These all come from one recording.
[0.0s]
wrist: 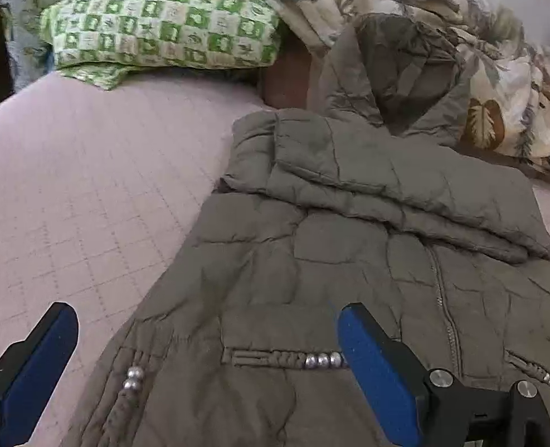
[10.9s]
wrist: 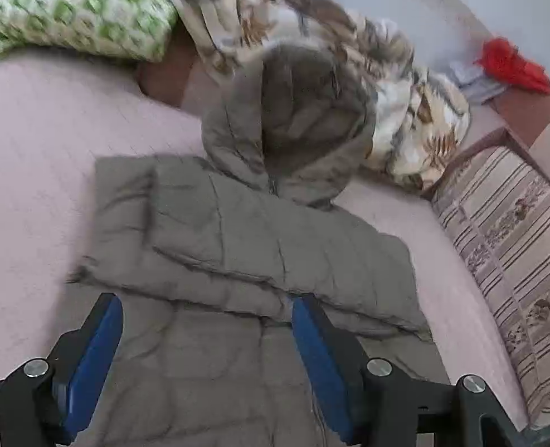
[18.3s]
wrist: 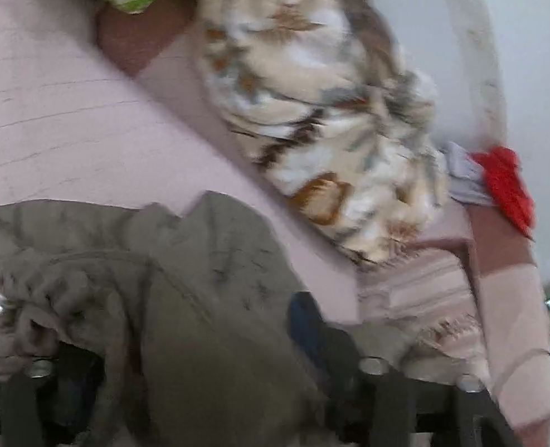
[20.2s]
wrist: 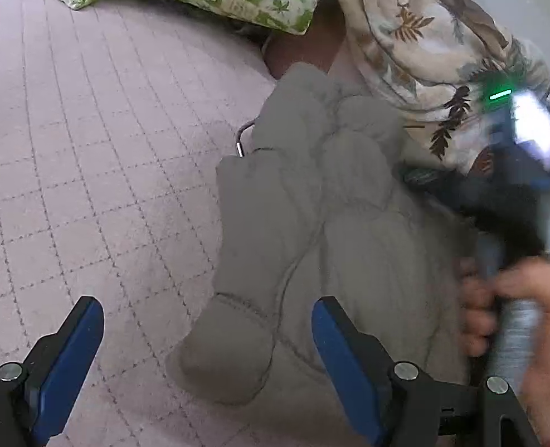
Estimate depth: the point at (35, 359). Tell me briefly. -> 7 cm.
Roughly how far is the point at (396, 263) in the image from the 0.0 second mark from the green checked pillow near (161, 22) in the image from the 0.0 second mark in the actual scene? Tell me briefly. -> Around 56 cm, point to point.
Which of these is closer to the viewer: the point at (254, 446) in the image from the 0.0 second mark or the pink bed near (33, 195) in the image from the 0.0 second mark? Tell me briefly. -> The point at (254, 446) in the image from the 0.0 second mark is nearer.
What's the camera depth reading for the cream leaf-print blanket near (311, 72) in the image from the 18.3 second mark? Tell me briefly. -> Its depth is about 48 cm.
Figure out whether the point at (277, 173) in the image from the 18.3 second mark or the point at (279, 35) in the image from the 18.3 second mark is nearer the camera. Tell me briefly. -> The point at (279, 35) in the image from the 18.3 second mark is nearer.
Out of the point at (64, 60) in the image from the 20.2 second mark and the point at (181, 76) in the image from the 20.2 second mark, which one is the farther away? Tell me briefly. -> It's the point at (181, 76) in the image from the 20.2 second mark.
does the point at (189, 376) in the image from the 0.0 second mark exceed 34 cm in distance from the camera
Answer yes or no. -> No.
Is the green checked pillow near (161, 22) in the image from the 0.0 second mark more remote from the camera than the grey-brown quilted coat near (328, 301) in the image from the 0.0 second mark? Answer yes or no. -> Yes.
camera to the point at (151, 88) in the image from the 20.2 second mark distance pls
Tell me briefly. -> The point at (151, 88) in the image from the 20.2 second mark sits about 33 cm away.
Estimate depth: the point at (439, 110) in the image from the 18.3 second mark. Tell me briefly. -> That's 87 cm.
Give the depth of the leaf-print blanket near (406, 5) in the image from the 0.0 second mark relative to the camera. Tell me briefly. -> Approximately 61 cm.
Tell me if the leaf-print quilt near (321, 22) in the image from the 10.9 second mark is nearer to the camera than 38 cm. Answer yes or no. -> No.
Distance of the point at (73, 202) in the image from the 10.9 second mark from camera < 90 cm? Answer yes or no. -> Yes.
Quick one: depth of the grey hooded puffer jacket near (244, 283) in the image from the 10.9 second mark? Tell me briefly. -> Maybe 34 cm.
